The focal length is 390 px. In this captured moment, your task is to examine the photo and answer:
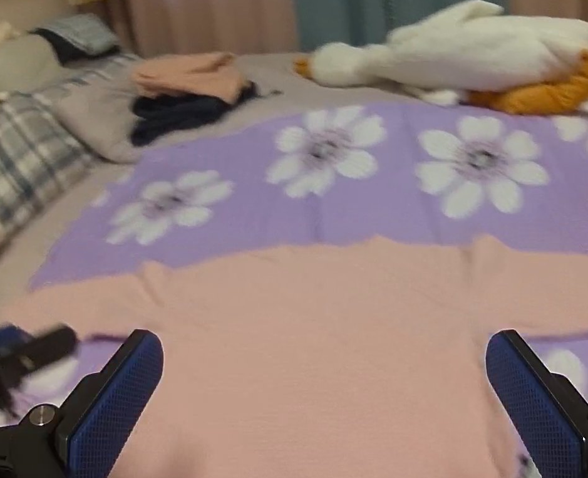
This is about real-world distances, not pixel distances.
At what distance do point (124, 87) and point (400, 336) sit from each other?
1091mm

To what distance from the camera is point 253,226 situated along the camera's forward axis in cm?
60.9

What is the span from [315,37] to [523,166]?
3.670 feet

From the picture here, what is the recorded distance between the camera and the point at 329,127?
2.467ft

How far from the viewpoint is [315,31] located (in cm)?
137.0

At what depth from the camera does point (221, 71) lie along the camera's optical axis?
2.925ft

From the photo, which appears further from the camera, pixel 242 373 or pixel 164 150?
pixel 164 150

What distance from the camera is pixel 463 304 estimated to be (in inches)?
15.14

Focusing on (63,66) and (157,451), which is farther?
(63,66)

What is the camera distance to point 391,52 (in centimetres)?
78.5

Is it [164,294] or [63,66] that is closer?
[164,294]

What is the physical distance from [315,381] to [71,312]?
1.254ft

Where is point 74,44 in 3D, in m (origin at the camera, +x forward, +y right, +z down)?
(1.146, -0.840, -0.707)

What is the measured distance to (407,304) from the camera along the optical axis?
404 mm

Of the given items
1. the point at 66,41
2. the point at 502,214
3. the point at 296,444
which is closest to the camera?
the point at 296,444

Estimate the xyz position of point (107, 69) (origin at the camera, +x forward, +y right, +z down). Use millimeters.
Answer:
(1196, -694, -605)

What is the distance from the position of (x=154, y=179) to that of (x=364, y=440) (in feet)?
2.385

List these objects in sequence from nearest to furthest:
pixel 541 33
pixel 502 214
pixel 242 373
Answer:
pixel 242 373 < pixel 502 214 < pixel 541 33

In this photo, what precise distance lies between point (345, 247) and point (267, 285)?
0.118 metres

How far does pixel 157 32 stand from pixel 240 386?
1.683m

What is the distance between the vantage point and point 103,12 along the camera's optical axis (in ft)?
4.785

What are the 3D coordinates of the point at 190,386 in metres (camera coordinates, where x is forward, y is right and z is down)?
(0.370, -0.109, 0.152)

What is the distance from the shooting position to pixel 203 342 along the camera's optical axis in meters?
0.420
